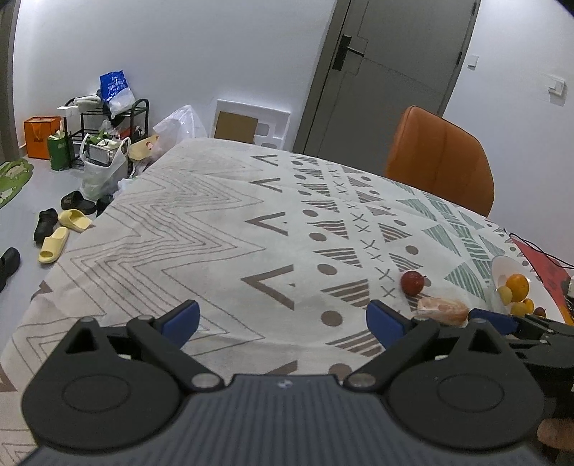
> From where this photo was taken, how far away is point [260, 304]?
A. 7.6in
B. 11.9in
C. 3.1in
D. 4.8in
A. 7.6in
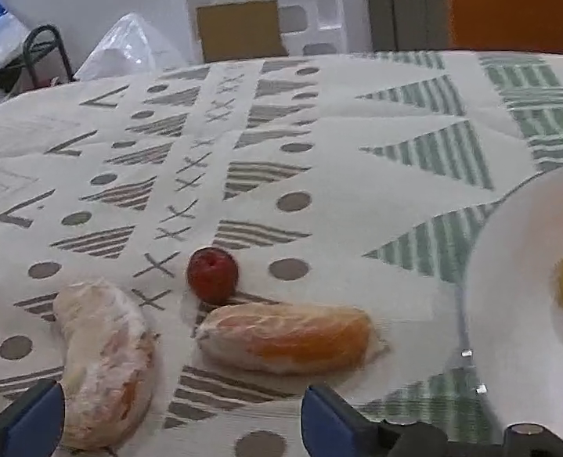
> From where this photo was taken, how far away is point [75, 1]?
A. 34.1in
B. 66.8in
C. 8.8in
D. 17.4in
B. 66.8in
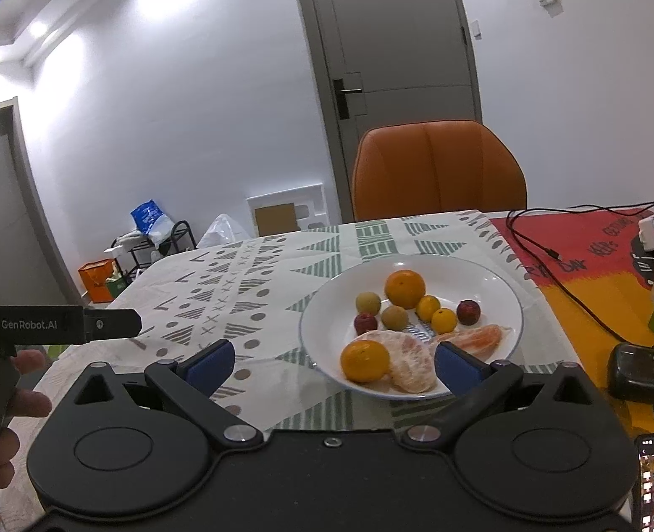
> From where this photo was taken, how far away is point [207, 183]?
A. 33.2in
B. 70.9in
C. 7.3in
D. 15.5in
B. 70.9in
